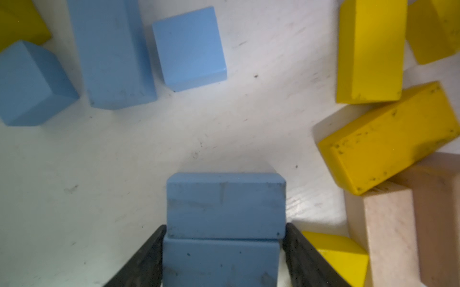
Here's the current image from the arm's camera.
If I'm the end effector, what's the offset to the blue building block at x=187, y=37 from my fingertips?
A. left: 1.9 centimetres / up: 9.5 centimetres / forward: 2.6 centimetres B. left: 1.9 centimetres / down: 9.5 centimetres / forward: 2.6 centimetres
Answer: A
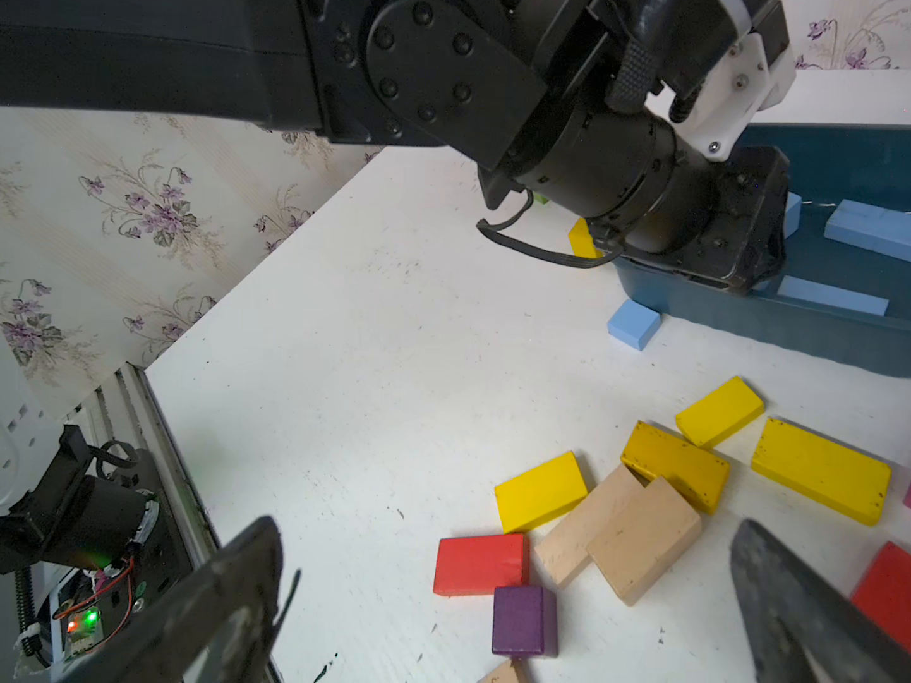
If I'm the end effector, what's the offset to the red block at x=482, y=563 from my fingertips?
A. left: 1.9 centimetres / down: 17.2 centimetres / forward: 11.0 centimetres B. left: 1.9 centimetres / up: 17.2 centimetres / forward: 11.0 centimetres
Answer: A
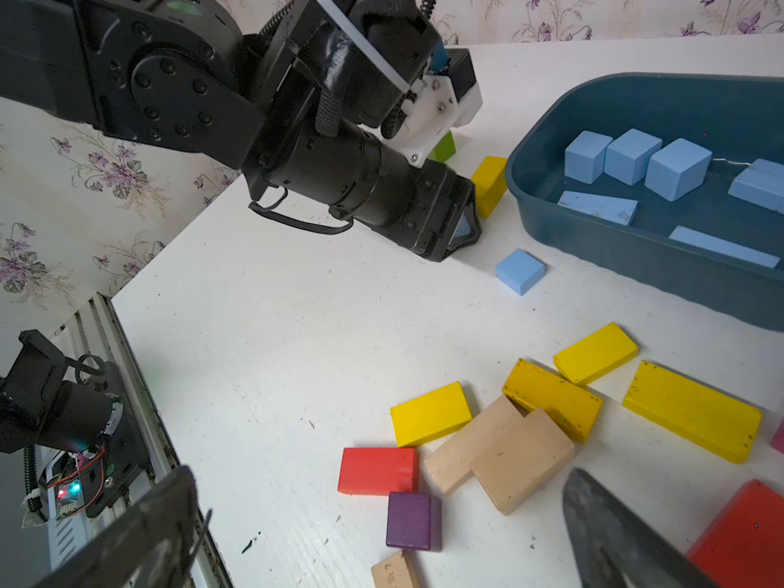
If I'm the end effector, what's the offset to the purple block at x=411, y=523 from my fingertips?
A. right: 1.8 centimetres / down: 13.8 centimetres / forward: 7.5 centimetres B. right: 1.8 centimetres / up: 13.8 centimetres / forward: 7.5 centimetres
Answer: A
